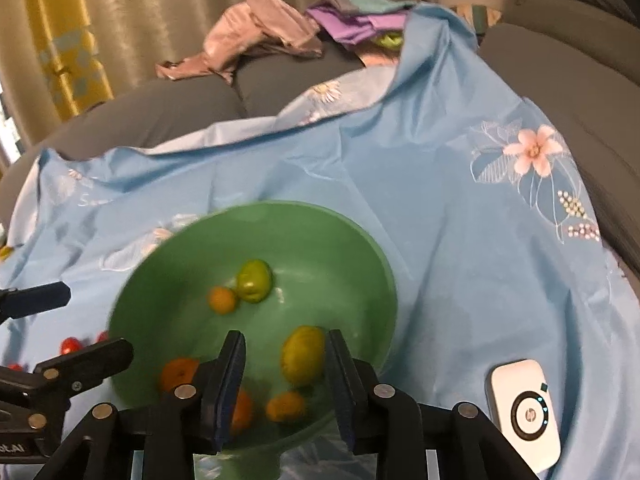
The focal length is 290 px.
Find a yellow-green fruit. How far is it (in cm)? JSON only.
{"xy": [301, 360], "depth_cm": 19.0}
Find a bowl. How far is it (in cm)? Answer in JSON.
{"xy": [165, 310], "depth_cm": 24.5}
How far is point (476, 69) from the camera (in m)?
0.375
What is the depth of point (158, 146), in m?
0.510
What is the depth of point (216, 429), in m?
0.067
